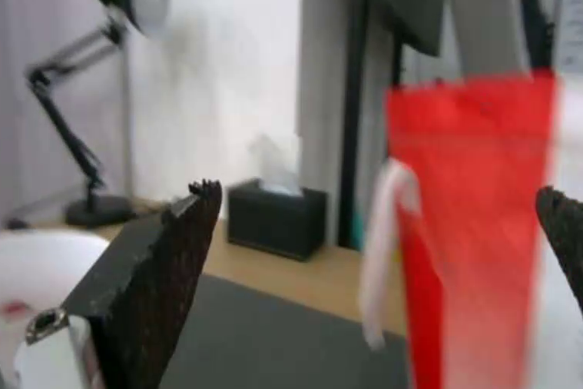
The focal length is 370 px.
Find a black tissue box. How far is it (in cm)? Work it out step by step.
Pixel: (279, 224)
Endpoints: (228, 210), (324, 228)
Apparent size = √((324 - 228)² + (228 - 210)²) = 98 px
Physical size ≈ 21.7 cm
Distance = focal length × physical size / apparent size = 370 × 21.7 / 98 = 81.9 cm
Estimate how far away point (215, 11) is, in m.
0.927
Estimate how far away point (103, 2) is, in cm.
81.4
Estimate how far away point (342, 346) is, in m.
0.553
